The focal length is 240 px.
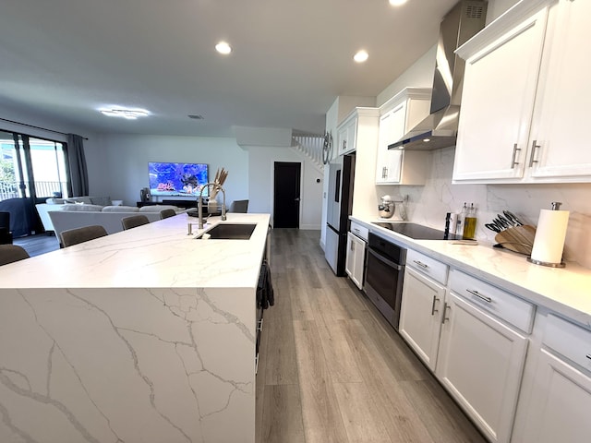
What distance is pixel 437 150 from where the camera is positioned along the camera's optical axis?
2404 millimetres

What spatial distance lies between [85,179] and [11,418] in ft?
24.5

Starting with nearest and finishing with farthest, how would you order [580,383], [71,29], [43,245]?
[580,383], [71,29], [43,245]

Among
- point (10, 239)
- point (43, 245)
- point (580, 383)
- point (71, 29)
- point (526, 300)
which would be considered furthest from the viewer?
point (43, 245)

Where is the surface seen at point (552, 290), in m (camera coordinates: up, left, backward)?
(-0.26, -0.98, -0.91)

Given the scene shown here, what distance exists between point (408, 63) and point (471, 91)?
1.48 metres

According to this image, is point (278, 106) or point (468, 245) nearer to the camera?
point (468, 245)

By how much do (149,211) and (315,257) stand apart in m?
3.00

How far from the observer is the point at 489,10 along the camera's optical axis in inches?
71.4

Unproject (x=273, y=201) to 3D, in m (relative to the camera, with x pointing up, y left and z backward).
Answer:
(0.57, 0.62, -6.89)

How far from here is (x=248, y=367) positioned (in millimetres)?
979

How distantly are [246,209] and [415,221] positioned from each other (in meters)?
4.14

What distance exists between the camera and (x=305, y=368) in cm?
169

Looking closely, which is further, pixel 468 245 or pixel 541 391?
pixel 468 245

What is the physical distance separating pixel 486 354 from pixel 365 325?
1.18m

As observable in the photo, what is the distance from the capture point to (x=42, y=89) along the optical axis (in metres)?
3.84

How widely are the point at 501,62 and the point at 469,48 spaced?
12.1 inches

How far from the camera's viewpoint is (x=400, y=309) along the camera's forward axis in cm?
192

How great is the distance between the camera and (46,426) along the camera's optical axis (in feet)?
3.24

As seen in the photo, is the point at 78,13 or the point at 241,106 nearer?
the point at 78,13

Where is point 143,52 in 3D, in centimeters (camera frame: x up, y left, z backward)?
(185, 166, -262)

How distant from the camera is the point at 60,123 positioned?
19.4 feet

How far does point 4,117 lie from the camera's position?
15.4ft
